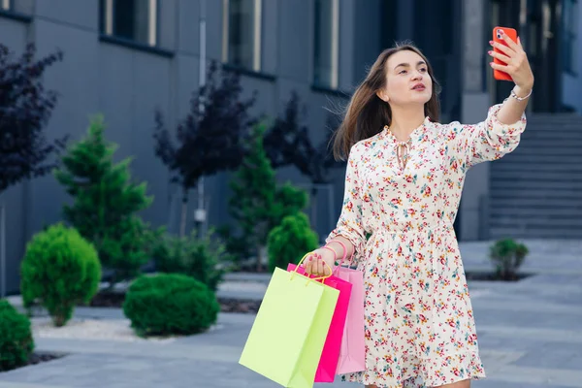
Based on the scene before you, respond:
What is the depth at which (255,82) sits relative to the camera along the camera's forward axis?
22.2 meters

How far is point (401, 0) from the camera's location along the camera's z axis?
36.2 m

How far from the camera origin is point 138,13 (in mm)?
17766

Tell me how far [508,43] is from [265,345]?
146 cm

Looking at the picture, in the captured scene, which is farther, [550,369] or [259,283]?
[259,283]

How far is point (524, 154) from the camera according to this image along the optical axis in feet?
104

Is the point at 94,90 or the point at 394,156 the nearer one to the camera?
the point at 394,156

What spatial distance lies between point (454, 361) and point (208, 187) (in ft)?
52.8

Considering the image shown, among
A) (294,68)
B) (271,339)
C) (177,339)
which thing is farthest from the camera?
(294,68)

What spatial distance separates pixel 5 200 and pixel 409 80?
10.7m

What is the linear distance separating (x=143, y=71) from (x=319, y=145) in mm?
5899

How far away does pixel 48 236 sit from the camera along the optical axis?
10992mm

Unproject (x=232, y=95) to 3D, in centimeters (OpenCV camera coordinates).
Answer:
(-92, -155, 1639)

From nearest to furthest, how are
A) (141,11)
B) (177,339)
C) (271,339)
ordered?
1. (271,339)
2. (177,339)
3. (141,11)

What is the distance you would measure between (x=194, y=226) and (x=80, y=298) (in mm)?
8051

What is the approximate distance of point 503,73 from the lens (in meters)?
3.73

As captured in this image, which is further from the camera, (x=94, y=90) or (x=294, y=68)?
(x=294, y=68)

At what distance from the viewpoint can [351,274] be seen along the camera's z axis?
161 inches

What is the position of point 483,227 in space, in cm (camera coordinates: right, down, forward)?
(524, 91, 2836)

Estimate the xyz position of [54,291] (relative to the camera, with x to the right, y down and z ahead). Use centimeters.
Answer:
(-243, 100, 1073)

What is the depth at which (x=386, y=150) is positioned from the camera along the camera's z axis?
4273mm

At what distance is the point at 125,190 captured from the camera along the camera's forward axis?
13414 mm

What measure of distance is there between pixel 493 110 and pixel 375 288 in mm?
841
